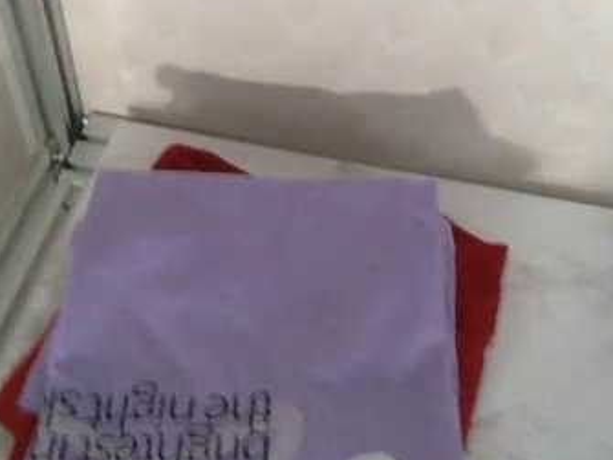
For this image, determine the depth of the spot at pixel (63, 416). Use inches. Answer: It's about 14.1 inches away.
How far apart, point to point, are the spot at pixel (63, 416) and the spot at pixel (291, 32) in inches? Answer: My estimate is 10.6 inches.
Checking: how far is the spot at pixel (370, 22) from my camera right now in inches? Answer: Depth: 17.5 inches.
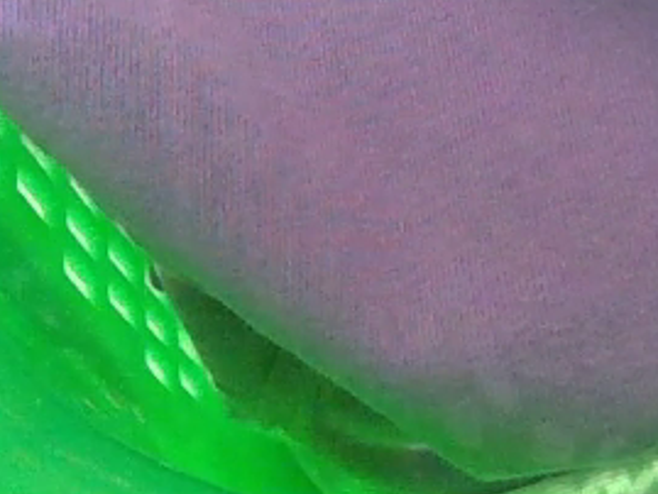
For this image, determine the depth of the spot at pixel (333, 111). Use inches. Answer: It's about 3.9 inches away.
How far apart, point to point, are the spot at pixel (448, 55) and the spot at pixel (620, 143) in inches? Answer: My estimate is 0.8 inches.
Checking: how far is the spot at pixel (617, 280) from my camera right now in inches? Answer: Depth: 3.6 inches.
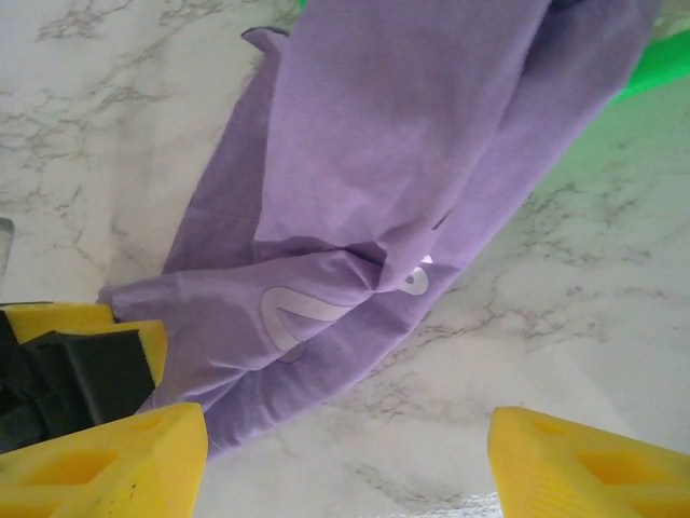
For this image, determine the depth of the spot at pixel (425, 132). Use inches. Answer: It's about 6.4 inches away.
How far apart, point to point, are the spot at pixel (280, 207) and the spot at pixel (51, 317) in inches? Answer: My estimate is 6.7 inches.
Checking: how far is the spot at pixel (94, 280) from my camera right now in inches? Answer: Depth: 12.6 inches.
